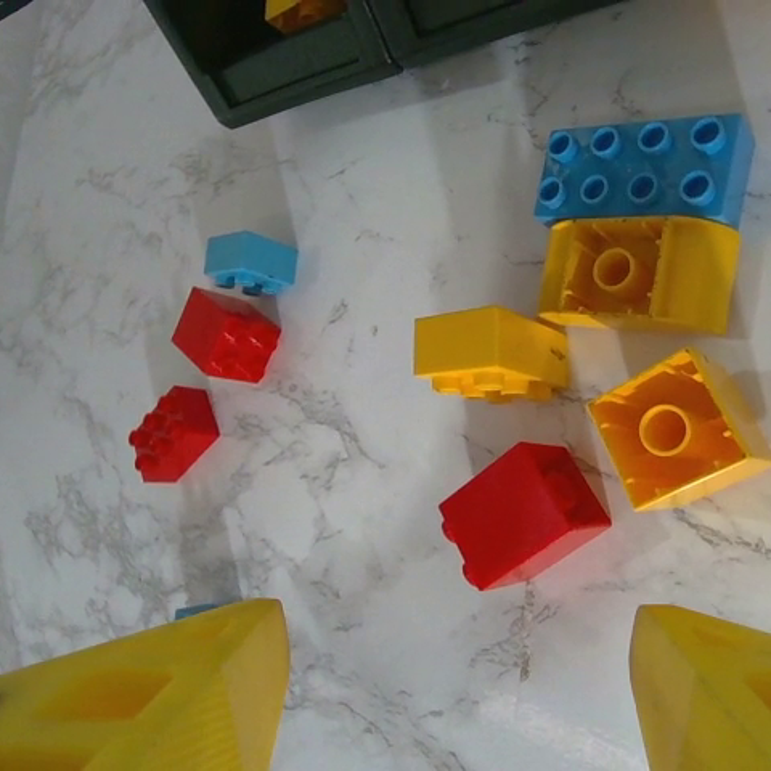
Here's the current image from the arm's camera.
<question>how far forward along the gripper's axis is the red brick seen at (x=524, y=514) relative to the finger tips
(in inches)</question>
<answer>3.5 inches.</answer>
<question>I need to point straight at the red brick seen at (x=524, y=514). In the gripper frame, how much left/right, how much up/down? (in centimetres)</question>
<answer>Right by 1.9 centimetres, down by 4.2 centimetres.</answer>
